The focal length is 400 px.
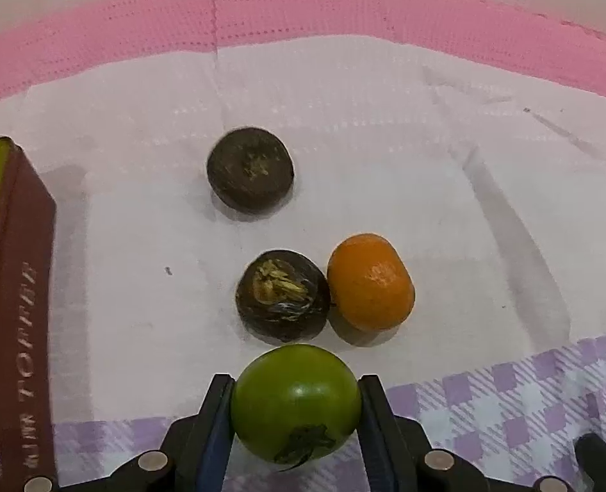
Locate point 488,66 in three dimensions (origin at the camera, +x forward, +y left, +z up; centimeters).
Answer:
(28.0, -15.3, 15.3)

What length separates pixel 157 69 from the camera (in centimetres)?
24.4

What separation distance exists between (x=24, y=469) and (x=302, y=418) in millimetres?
100

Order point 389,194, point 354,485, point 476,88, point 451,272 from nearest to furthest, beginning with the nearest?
point 354,485, point 451,272, point 389,194, point 476,88

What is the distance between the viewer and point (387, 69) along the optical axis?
0.828ft

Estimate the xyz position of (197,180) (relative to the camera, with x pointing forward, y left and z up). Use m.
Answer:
(0.193, 0.053, 0.034)

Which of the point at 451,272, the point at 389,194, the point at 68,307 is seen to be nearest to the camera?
the point at 68,307

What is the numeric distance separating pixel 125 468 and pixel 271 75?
23.6cm

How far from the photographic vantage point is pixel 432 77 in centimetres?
25.2

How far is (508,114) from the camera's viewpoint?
0.242 m

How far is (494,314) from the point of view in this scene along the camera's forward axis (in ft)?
0.548

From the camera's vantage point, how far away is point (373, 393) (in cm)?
9.9

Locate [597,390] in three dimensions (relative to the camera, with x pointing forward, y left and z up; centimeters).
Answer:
(13.9, -14.0, -6.4)

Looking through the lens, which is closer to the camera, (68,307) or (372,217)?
(68,307)

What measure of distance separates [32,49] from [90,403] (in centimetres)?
32.8

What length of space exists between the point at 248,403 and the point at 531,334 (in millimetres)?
139

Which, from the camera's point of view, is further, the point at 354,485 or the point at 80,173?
the point at 80,173

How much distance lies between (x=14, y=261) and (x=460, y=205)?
211mm

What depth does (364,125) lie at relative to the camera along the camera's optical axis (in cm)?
22.2

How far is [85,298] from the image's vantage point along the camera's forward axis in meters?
0.156

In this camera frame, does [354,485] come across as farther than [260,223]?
No

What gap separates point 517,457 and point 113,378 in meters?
0.173

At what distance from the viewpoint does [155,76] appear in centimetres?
24.0
